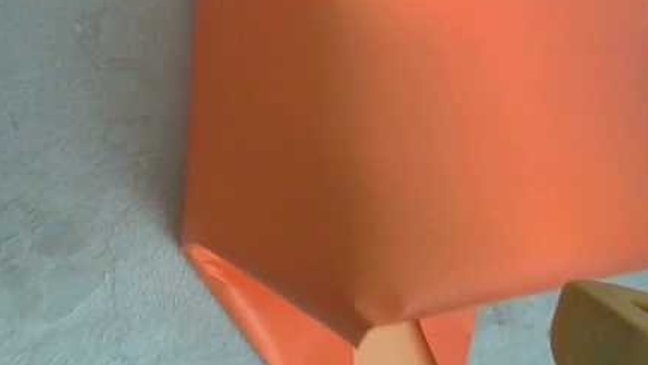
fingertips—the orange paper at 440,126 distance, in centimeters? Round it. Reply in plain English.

Looks like 6 cm.

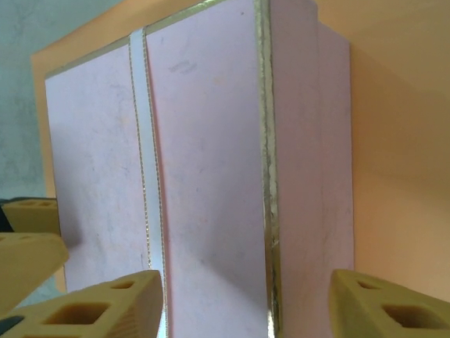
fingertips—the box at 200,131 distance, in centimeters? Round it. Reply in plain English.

Looks like 5 cm.

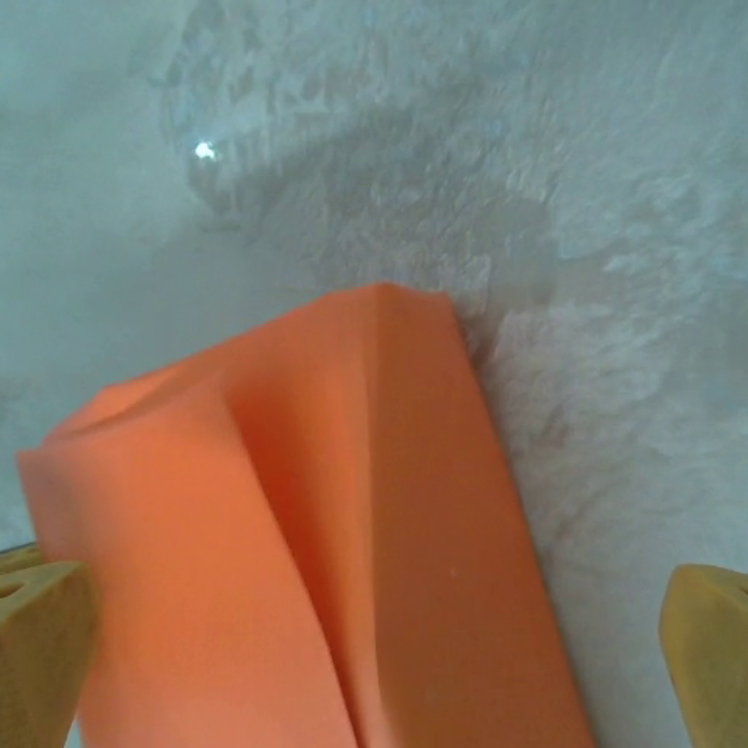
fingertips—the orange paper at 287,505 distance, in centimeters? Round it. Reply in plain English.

Looks like 4 cm.

